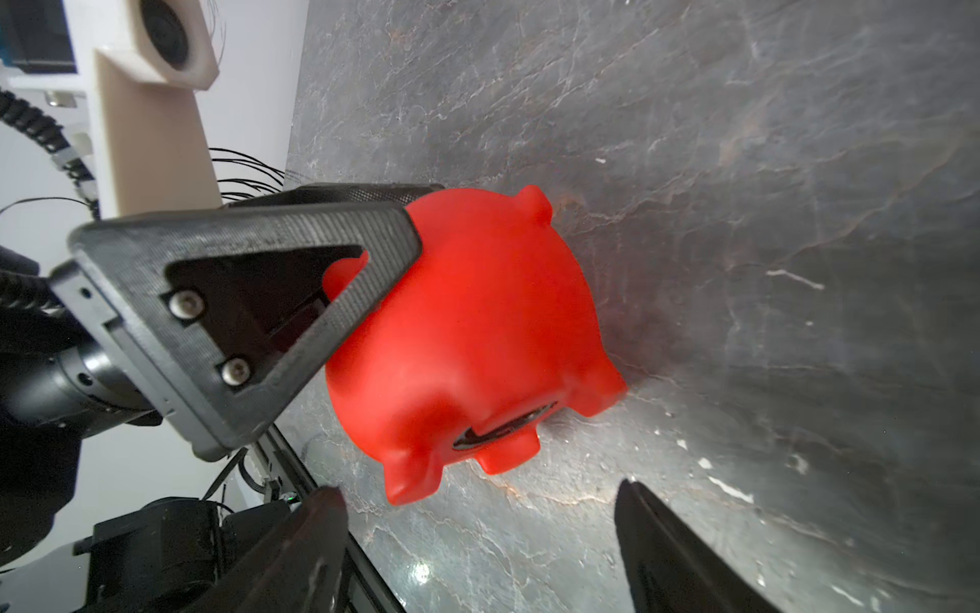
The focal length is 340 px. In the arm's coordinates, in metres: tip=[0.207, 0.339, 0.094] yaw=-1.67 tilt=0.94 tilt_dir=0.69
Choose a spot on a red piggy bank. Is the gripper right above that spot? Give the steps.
Red piggy bank: pixel (474, 352)
Spot straight below the gripper: (611, 446)
Offset right in the picture ≈ 0.000 m
Offset up in the picture ≈ 0.038 m
Picture right, in the arm's axes = (cos(yaw), sin(yaw)) = (cos(-1.67), sin(-1.67)) = (-0.099, -0.995)
Picture up, in the arm's axes = (-sin(yaw), cos(yaw)) = (0.995, -0.099)
Move = offset right · picture right + offset up · picture up = 0.000 · (-0.099, -0.995) + 0.038 · (0.995, -0.099) = (0.038, -0.004) m
New position = tip + move = (0.207, 0.339) + (0.038, -0.004) = (0.245, 0.335) m
Length of the move = √(0.038² + (-0.004)²) = 0.038 m
Lined up (within 0.02 m)? 0.038 ≥ 0.02, so no
